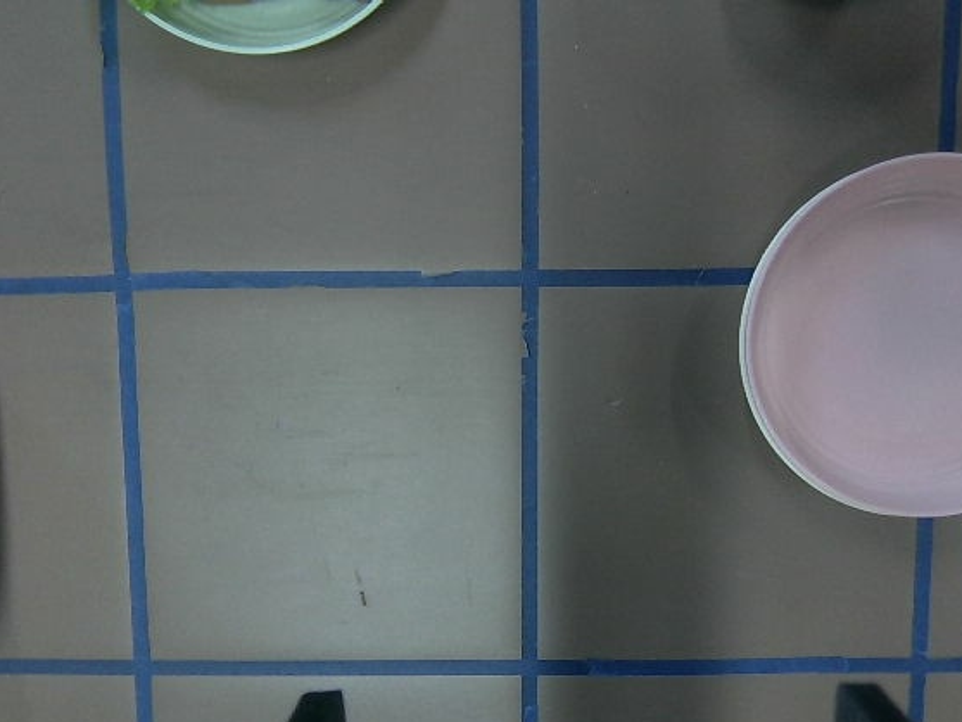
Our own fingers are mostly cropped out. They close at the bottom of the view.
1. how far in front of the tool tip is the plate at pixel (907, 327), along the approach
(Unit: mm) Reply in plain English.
Moving straight along its axis, the tool tip reaches the level of the plate at pixel (907, 327) after 322mm.
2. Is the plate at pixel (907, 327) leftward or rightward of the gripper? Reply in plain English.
The side of the gripper that the plate at pixel (907, 327) is on is the right.
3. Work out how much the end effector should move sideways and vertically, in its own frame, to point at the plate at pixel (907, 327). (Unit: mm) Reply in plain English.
The in-plane displacement from the gripper axis to the plate at pixel (907, 327) amounts to 211mm right and 75mm up.
